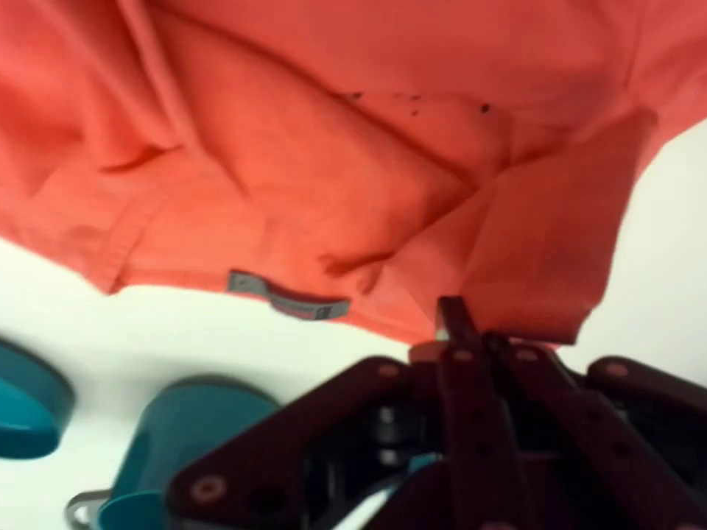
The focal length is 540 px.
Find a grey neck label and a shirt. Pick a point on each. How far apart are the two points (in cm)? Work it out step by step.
Grey neck label: at (286, 297), depth ≈ 28.8 cm
Shirt: at (297, 148), depth ≈ 21.7 cm
Gap across the image ≈ 6.6 cm
Depth gap = 28.8 - 21.7 = 7.1 cm
Straight-line distance = √(gap across the image² + depth gap²) = √(6.6² + 7.1²) = 9.7 cm
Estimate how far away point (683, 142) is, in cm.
22.4
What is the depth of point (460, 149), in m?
0.227
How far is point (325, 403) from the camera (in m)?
0.108
